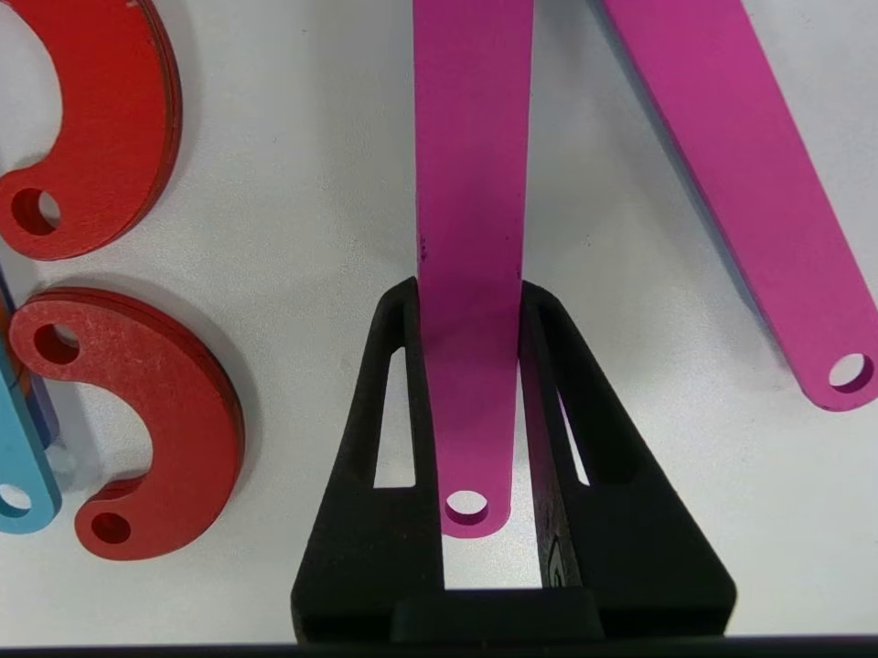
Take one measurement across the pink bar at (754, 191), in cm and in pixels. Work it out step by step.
Real size ~ 2.0 cm
Endpoints: (712, 213), (810, 163)
Size in the image = sqrt((810 - 712)**2 + (213 - 163)**2) = 110 px
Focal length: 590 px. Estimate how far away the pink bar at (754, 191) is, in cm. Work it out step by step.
Depth = focal length * real size / size in the image = 590 * 2.0 / 110 = 10.7 cm
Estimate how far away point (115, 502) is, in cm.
14.5
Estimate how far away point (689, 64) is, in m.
0.106
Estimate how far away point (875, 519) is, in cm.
15.5
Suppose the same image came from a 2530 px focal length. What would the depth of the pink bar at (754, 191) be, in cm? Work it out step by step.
Depth = focal length * real size / size in the image = 2530 * 2.0 / 110 = 46.0 cm
